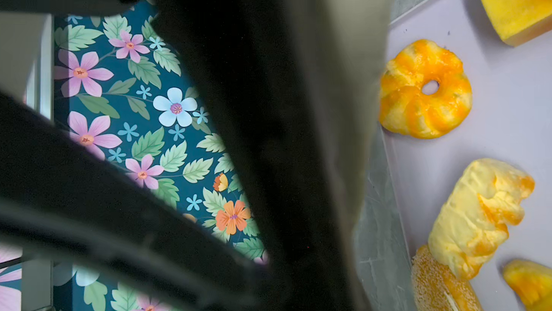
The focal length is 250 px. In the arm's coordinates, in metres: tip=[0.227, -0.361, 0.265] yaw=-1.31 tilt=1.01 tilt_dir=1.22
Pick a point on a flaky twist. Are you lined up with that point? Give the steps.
Flaky twist: at (476, 217)
Where the gripper would land, going straight down: (491, 191)
Offset right in the picture: about -0.011 m
Offset up in the picture: about -0.023 m
Picture right, in the arm's axes = (cos(yaw), sin(yaw)) = (cos(-1.31), sin(-1.31)) = (0.258, -0.966)
Picture up, in the arm's axes = (-sin(yaw), cos(yaw)) = (0.966, 0.258)
Move = offset right * picture right + offset up * picture up = -0.011 * (0.258, -0.966) + (-0.023) * (0.966, 0.258) = (-0.025, 0.005) m
Target = tip + move = (0.227, -0.361) + (-0.025, 0.005) = (0.202, -0.356) m
Length of the move = sqrt((-0.025)^2 + 0.005^2) = 0.025 m
Lined up (within 0.02 m)? 0.025 >= 0.02, so no
